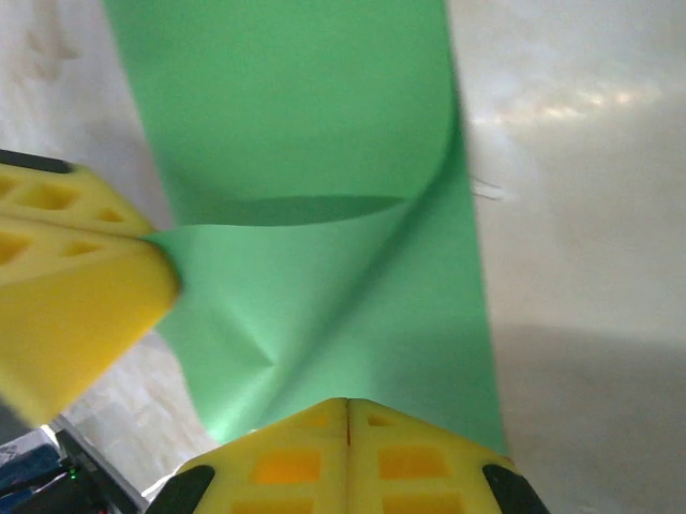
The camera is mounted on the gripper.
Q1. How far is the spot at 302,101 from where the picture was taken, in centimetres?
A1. 8cm

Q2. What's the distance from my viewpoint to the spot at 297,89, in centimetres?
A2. 8cm

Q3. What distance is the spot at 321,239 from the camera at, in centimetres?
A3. 8cm

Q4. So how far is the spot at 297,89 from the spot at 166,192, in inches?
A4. 3in

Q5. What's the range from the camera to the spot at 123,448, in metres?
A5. 0.30m

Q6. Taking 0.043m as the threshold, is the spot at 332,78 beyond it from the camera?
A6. Yes

